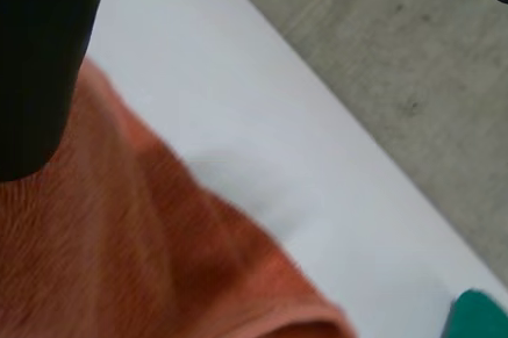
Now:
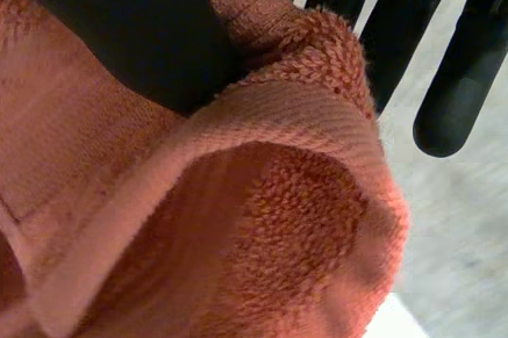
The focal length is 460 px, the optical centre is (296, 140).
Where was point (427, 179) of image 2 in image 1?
[491, 129]
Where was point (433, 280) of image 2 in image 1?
[495, 218]
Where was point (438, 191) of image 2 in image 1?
[502, 139]
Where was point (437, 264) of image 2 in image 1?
[500, 204]
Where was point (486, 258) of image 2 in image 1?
out of view
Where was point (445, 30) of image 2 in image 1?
out of view
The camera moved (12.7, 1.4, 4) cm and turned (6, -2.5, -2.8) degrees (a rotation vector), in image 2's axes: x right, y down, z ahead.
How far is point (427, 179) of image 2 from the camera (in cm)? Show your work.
In image 1: (491, 129)
Lens distortion: small
Without the rotation = (491, 129) rotated by (-6, 2.5, 2.8) degrees = (515, 188)
Parallax in x = 515 − 427 = 88 px
Pixels from centre = 515 − 296 = 219 px
Depth = (focal length × move right − pixels from centre × move ahead) / parallax = (460 × 12.7 − 219 × 4) / 88 = (5842 − 876) / 88 = 4966 / 88 = 56.4 cm
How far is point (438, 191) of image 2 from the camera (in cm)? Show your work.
In image 1: (502, 139)
Lens distortion: small
Without the rotation = (502, 139) rotated by (-6, 2.5, 2.8) degrees = (527, 199)
Parallax in x = 527 − 438 = 89 px
Pixels from centre = 527 − 296 = 231 px
Depth = (focal length × move right − pixels from centre × move ahead) / parallax = (460 × 12.7 − 231 × 4) / 89 = (5842 − 924) / 89 = 4918 / 89 = 55.3 cm
